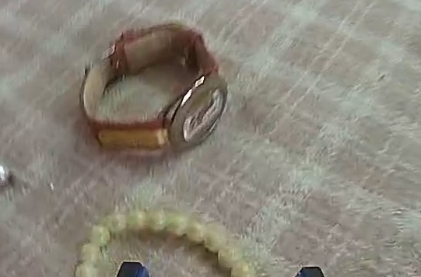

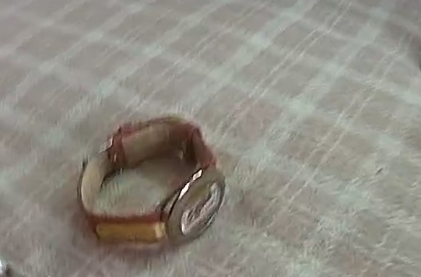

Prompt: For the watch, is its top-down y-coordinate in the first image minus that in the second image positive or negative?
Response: Negative

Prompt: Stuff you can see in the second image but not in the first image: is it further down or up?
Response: Up

